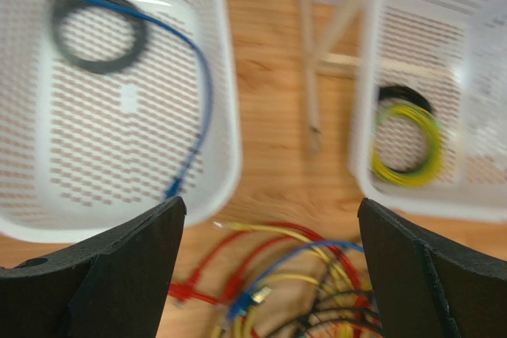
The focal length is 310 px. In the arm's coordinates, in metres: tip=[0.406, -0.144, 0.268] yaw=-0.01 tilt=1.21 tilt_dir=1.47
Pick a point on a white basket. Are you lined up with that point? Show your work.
White basket: pixel (81, 136)
Going straight down, the gripper lands at: (224, 246)
Offset right in the image ≈ -0.176 m
Offset up in the image ≈ 0.121 m
Image right, in the arm's axes = (cos(yaw), sin(yaw)) = (cos(-0.01), sin(-0.01)) = (1.000, -0.010)
Image up, in the arm's axes = (-sin(yaw), cos(yaw)) = (0.010, 1.000)
Move = offset right × image right + offset up × image up = -0.176 × (1.000, -0.010) + 0.121 × (0.010, 1.000) = (-0.175, 0.123) m
New position = tip + move = (0.406, -0.144) + (-0.175, 0.123) = (0.231, -0.021) m
Distance to move = √((-0.175)² + 0.123²) = 0.214 m
Lined up (within 0.02 m)? 0.214 ≥ 0.02, so no
